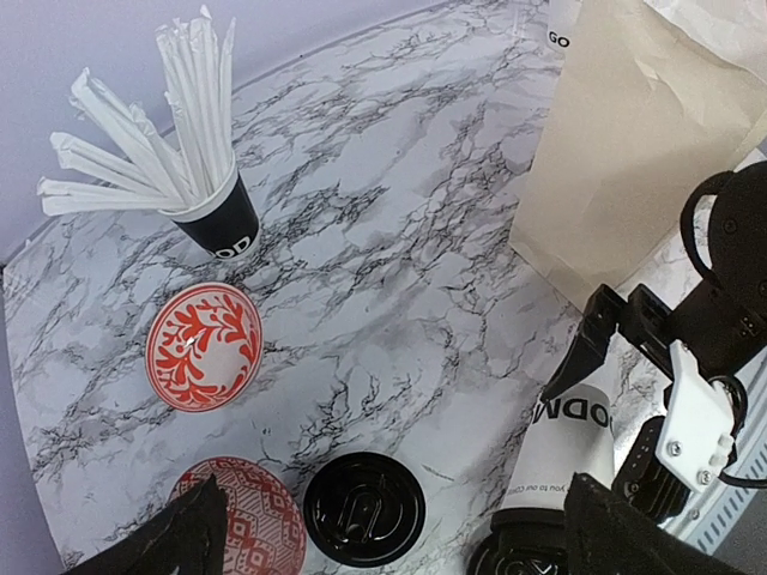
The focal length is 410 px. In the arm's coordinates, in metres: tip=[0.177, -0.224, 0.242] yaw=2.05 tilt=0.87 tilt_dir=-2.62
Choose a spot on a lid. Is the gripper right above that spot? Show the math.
Lid: pixel (363, 502)
Spot straight below the gripper: (409, 483)
Error right in the picture ≈ -0.035 m
Error up in the picture ≈ -0.016 m
Picture right, in the arm's axes = (cos(yaw), sin(yaw)) = (cos(2.05), sin(2.05)) = (-0.461, 0.887)
Picture up, in the arm's axes = (-sin(yaw), cos(yaw)) = (-0.887, -0.461)
Move = error right × picture right + error up × picture up = -0.035 × (-0.461, 0.887) + (-0.016) × (-0.887, -0.461) = (0.030, -0.024) m
Target = tip + move = (0.177, -0.224) + (0.030, -0.024) = (0.207, -0.248) m
Distance to move = √(0.030² + (-0.024)²) = 0.038 m
Lined up (within 0.02 m)? 0.038 ≥ 0.02, so no
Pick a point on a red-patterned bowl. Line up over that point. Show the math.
Red-patterned bowl: pixel (206, 340)
Spot straight below the gripper: (409, 483)
Error right in the picture ≈ -0.187 m
Error up in the picture ≈ 0.121 m
Picture right, in the arm's axes = (cos(yaw), sin(yaw)) = (cos(2.05), sin(2.05)) = (-0.461, 0.887)
Picture up, in the arm's axes = (-sin(yaw), cos(yaw)) = (-0.887, -0.461)
Move = error right × picture right + error up × picture up = -0.187 × (-0.461, 0.887) + 0.121 × (-0.887, -0.461) = (-0.021, -0.222) m
Target = tip + move = (0.177, -0.224) + (-0.021, -0.222) = (0.156, -0.446) m
Distance to move = √((-0.021)² + (-0.222)²) = 0.223 m
Already lined up (within 0.02 m)? 0.223 ≥ 0.02, so no
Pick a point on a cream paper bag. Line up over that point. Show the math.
Cream paper bag: pixel (651, 114)
Spot straight below the gripper: (409, 483)
Error right in the picture ≈ 0.141 m
Error up in the picture ≈ 0.169 m
Picture right, in the arm's axes = (cos(yaw), sin(yaw)) = (cos(2.05), sin(2.05)) = (-0.461, 0.887)
Picture up, in the arm's axes = (-sin(yaw), cos(yaw)) = (-0.887, -0.461)
Move = error right × picture right + error up × picture up = 0.141 × (-0.461, 0.887) + 0.169 × (-0.887, -0.461) = (-0.215, 0.047) m
Target = tip + move = (0.177, -0.224) + (-0.215, 0.047) = (-0.038, -0.177) m
Distance to move = √((-0.215)² + 0.047²) = 0.220 m
Already lined up (within 0.02 m)? 0.220 ≥ 0.02, so no
